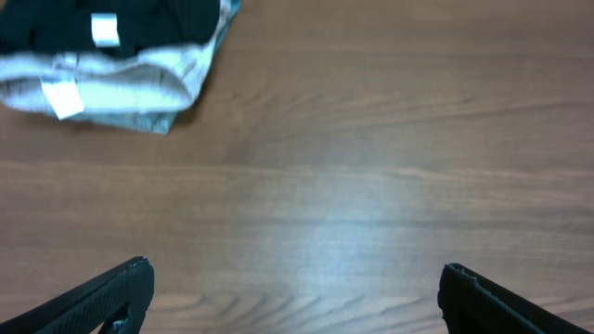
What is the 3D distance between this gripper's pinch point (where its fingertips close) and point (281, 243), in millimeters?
281

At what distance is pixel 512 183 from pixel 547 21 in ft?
1.16

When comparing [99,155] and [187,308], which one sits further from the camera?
[99,155]

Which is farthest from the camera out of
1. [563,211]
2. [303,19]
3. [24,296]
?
[303,19]

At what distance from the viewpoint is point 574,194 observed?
409mm

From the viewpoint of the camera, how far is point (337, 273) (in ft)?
1.17

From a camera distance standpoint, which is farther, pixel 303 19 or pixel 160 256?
pixel 303 19

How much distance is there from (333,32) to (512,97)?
0.31 meters

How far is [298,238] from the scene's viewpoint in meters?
0.37

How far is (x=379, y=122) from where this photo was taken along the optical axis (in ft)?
1.46

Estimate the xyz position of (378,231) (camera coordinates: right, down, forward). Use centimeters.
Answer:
(10.1, 8.0, 37.9)

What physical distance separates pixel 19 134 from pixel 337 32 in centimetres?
50.1

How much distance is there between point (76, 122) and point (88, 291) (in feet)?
1.50

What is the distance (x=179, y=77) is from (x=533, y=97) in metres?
0.53

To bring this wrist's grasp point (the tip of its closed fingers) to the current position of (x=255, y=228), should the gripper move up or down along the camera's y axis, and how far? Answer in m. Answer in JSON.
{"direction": "down", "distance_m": 0.042}

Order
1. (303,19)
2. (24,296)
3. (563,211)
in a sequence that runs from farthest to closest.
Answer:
(303,19), (563,211), (24,296)

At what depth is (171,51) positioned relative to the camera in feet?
1.21

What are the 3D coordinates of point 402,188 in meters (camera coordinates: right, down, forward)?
(0.140, 0.028, 0.403)

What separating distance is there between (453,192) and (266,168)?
0.830 feet

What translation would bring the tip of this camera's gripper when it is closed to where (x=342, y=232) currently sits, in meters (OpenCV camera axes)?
(0.056, 0.047, 0.282)

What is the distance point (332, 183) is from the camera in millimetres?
403

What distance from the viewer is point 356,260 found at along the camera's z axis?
36.4cm

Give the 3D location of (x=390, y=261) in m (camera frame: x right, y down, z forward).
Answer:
(0.112, 0.113, 0.365)

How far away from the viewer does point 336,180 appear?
40.5cm

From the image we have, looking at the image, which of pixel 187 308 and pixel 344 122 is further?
pixel 344 122

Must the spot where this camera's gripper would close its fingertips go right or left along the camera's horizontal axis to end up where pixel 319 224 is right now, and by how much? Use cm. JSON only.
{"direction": "right", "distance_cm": 2.8}

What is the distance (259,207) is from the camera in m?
0.39
